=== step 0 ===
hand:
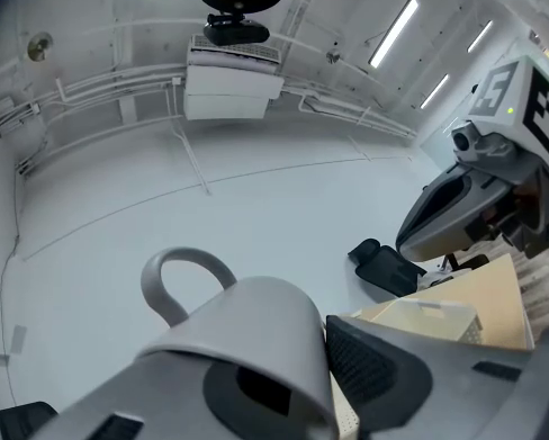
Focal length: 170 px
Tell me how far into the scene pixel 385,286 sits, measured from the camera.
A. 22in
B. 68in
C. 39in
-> C. 39in
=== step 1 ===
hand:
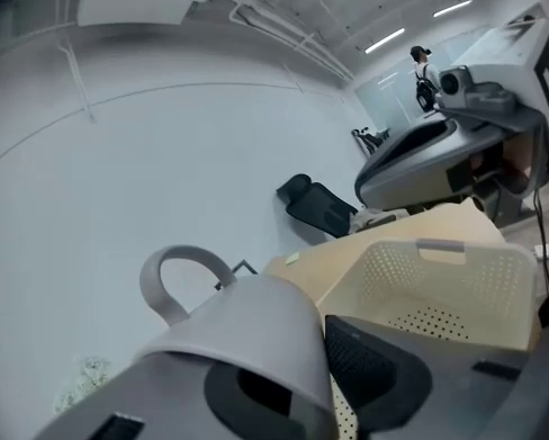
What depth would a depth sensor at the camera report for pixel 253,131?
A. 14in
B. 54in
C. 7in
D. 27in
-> B. 54in
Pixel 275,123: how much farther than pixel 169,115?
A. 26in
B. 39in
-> A. 26in
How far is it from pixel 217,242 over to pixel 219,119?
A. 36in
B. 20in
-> A. 36in
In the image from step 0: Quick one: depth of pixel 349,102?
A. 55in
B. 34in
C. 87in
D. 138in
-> C. 87in
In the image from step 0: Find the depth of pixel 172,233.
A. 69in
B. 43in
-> B. 43in
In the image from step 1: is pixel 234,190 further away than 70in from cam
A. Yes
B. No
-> B. No
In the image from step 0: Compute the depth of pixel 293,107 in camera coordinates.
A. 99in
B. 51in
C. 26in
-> A. 99in
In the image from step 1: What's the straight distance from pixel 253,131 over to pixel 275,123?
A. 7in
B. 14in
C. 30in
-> B. 14in
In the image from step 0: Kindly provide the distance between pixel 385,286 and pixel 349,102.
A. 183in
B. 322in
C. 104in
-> C. 104in
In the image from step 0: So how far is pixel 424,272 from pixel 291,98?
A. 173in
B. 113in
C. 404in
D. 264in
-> B. 113in
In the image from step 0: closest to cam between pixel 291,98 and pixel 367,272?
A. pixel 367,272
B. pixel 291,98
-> A. pixel 367,272
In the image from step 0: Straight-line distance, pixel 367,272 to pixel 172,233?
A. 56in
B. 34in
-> A. 56in
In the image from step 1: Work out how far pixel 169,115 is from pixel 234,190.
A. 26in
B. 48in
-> A. 26in
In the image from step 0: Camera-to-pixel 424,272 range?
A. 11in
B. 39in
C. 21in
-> B. 39in
